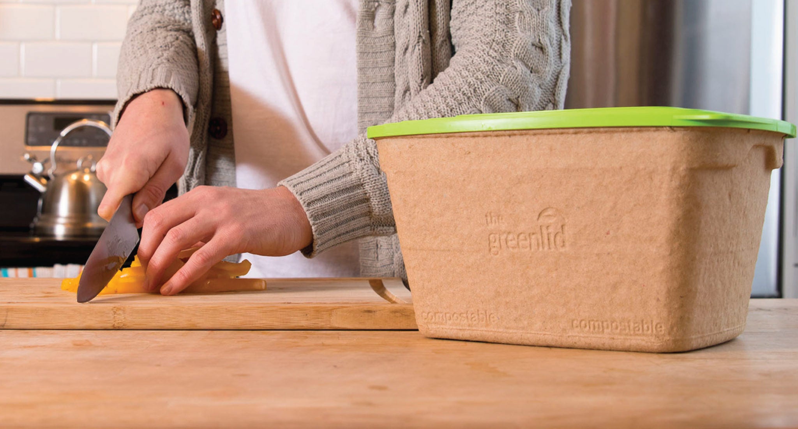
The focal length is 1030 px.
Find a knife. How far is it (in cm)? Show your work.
Location: (109, 252)
Edges: (83, 301), (132, 195)
Apparent span = sqrt((132 - 83)^2 + (301 - 195)^2) = 117 px
True span ≈ 12.5 cm
Depth = focal length * true span / apparent span = 1030 * 12.5 / 117 = 110.0 cm
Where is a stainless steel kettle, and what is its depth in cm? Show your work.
Location: (68, 192)
Edges: (64, 237), (74, 122)
Apparent span = sqrt((74 - 64)^2 + (237 - 122)^2) = 115 px
True span ≈ 22.1 cm
Depth = focal length * true span / apparent span = 1030 * 22.1 / 115 = 197.9 cm
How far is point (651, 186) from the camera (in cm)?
84.2
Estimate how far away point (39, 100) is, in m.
2.358
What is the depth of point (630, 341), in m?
0.880
